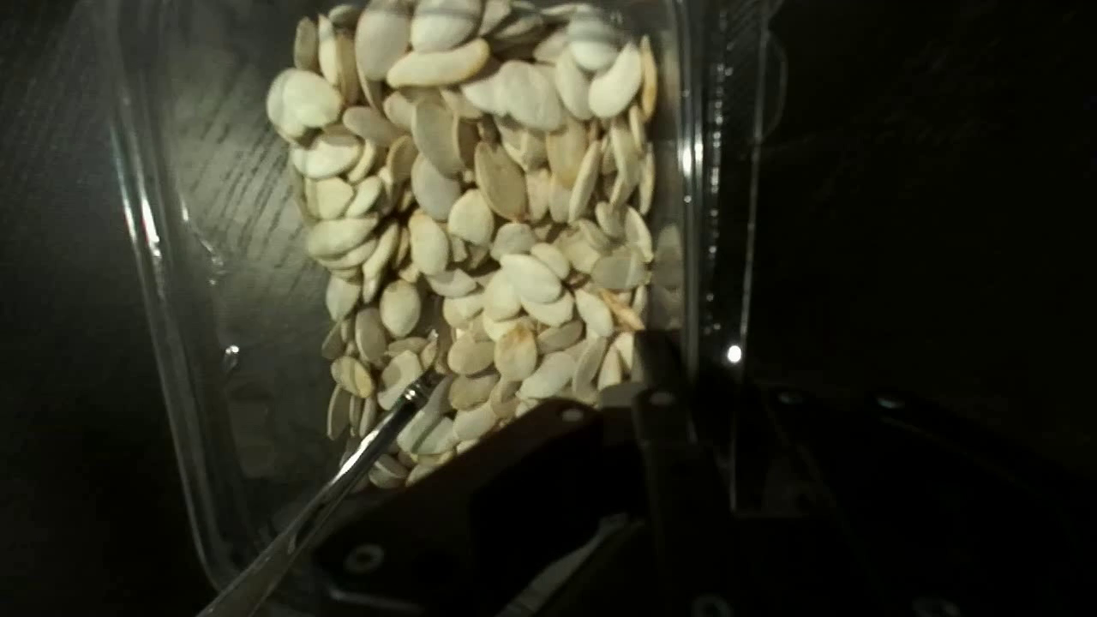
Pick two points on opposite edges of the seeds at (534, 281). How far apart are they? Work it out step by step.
Actual size ≈ 1.9 cm
Edges: (513, 255), (551, 302)
Size in the image = √((551 - 513)² + (302 - 255)²) = 60 px
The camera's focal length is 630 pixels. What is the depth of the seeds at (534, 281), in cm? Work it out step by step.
Distance from the camera = focal length × actual size / size in the image = 630 × 1.9 / 60 = 19.9 cm
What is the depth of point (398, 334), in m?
0.216
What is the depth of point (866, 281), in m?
0.198
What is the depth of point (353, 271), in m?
0.210
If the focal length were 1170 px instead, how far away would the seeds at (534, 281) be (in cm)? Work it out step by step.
Distance from the camera = focal length × actual size / size in the image = 1170 × 1.9 / 60 = 37.0 cm
